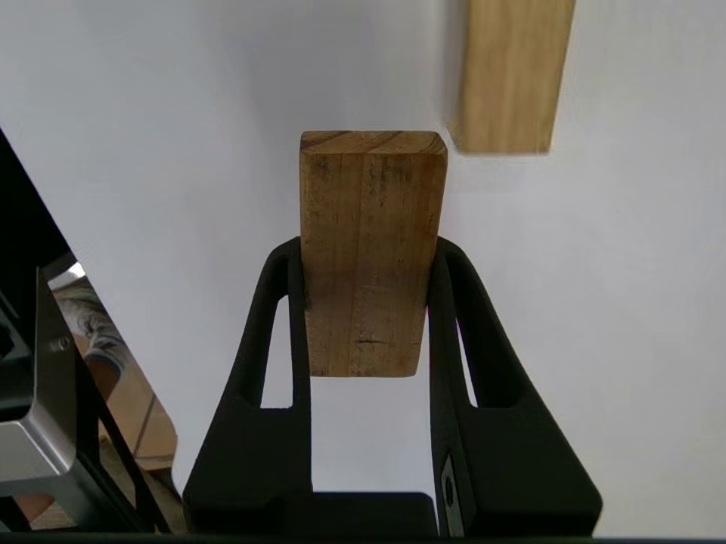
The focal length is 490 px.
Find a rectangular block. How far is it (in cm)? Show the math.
Location: (365, 258)
Endpoints: (300, 254), (434, 254)
Span in the image = 434 - 300 = 134 px
Real span ~ 3.2 cm
Distance from the camera = focal length * real span / span in the image = 490 * 3.2 / 134 = 11.7 cm
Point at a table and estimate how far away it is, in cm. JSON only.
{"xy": [622, 302], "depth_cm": 25.4}
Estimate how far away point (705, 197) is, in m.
0.224
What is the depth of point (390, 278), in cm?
12.2
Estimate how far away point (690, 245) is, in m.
0.236
